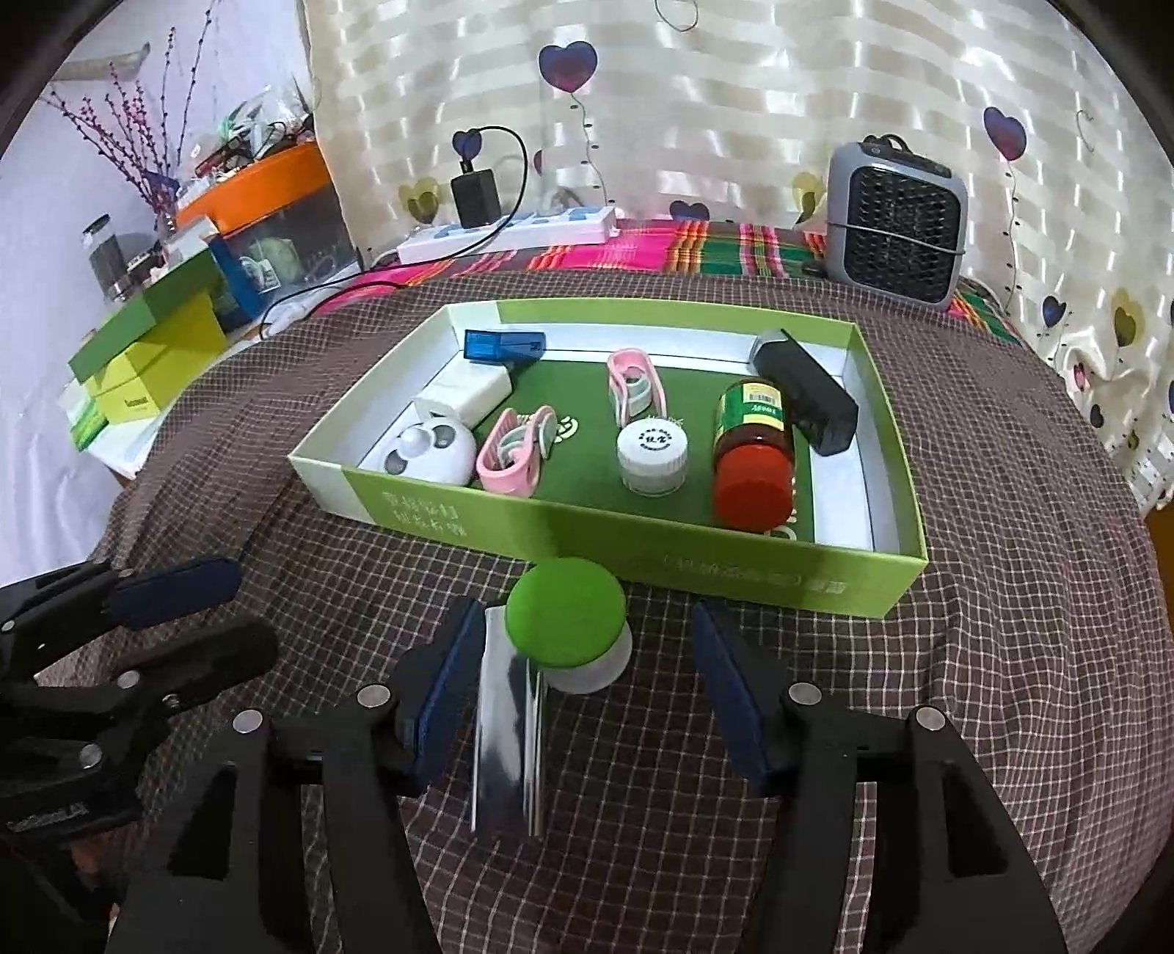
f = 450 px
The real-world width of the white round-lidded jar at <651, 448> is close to 2.7 centimeters.
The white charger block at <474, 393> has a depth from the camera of 20.3 centimeters.
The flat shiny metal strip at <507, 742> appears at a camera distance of 11.2 centimeters.
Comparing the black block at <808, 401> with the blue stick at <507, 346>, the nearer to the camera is the black block.
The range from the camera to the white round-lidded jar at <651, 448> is 16.3 centimeters.
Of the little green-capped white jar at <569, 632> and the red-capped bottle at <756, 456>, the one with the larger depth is the red-capped bottle.
